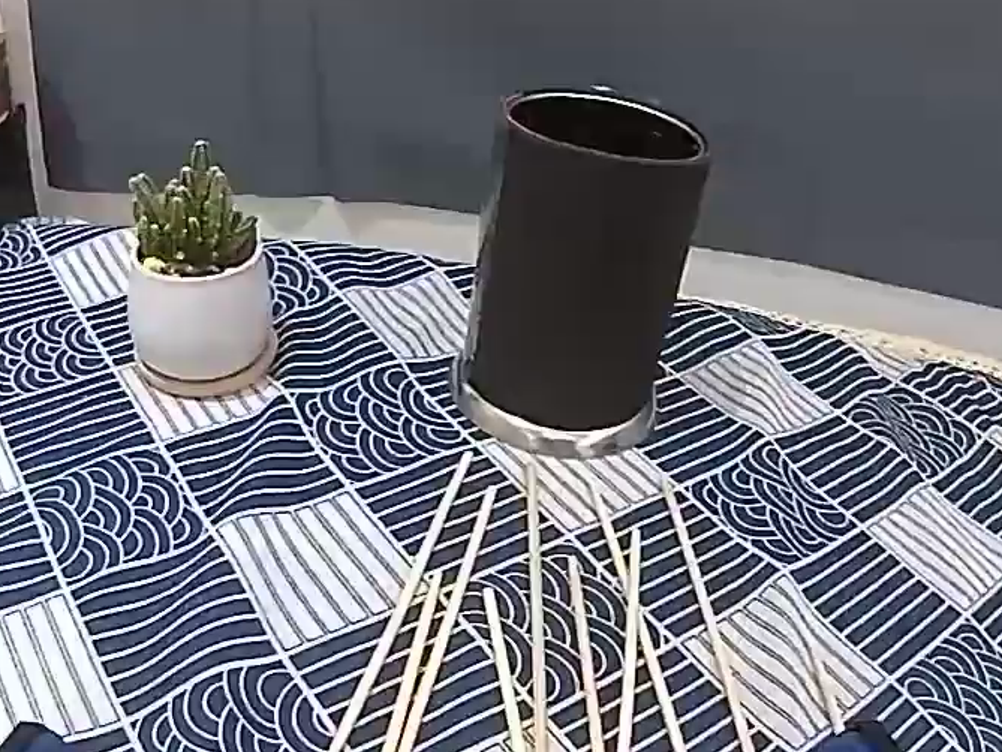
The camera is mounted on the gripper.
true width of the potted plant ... 2.7 inches
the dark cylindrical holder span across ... 3.9 inches
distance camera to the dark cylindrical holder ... 15.4 inches
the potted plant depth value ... 17.6 inches
